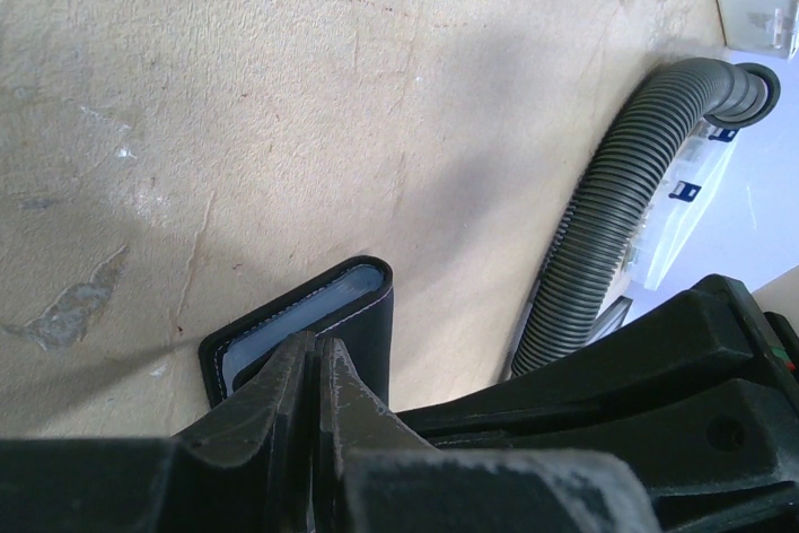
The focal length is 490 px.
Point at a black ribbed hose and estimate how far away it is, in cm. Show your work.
Location: (718, 89)
Opposite edges: (524, 325), (732, 64)
Size in pixels = √((732 - 524)² + (325 - 64)²) = 334 px
Physical size ≈ 28.6 cm
Depth = focal length × physical size / size in pixels = 490 × 28.6 / 334 = 42.0 cm
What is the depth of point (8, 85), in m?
0.09
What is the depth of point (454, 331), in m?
0.30
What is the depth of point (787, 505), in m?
0.10
